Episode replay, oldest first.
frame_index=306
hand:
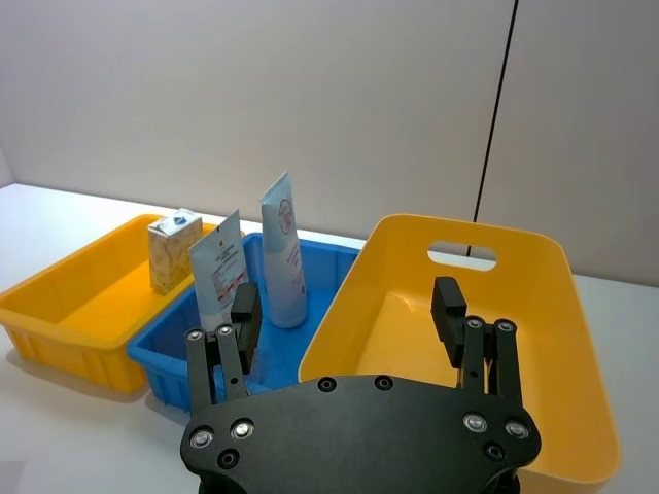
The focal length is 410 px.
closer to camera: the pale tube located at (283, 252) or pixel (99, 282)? The pale tube located at (283, 252) is closest.
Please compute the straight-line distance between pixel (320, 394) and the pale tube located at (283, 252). About 310 millimeters.
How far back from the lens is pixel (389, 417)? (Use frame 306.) It's about 109 millimeters away.
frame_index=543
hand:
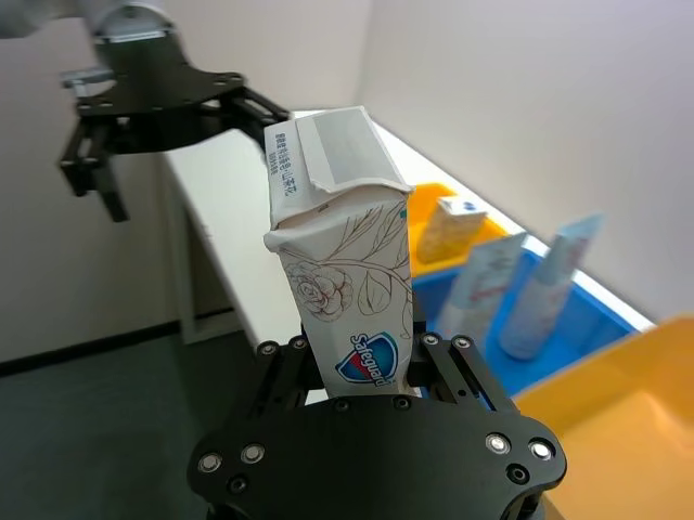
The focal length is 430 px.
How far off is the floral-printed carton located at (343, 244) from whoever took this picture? It's about 109 millimeters away.
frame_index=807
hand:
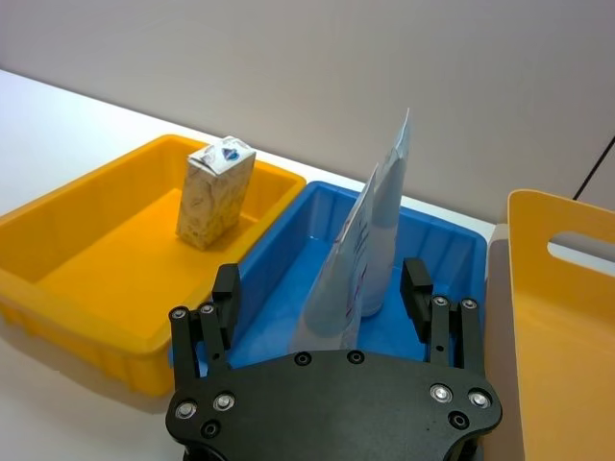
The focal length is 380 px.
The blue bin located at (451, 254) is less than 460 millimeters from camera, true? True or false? true
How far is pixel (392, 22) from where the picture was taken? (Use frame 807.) Close to 422 millimeters.
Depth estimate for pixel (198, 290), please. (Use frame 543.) I'd say 1235 millimeters.
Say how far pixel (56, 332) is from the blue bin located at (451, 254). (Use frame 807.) approx 334 millimeters
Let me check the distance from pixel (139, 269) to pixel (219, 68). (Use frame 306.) ~321 millimeters
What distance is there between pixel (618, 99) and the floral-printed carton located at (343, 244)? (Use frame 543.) About 601 millimeters.
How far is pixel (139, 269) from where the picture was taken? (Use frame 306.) Depth: 572 millimeters.
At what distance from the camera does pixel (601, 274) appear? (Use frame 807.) About 347 millimeters.
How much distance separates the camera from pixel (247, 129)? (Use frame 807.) I'd estimate 576 millimeters.
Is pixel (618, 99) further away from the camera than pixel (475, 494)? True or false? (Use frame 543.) true
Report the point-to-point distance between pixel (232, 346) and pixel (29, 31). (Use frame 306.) Best guess: 820 millimeters.
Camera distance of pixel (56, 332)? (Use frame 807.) I'd say 262 millimeters.
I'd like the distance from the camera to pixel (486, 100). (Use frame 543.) The depth is 737 millimeters.
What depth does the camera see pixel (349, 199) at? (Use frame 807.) Roughly 381 millimeters from the viewpoint.
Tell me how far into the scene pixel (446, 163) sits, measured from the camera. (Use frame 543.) Close to 866 millimeters.
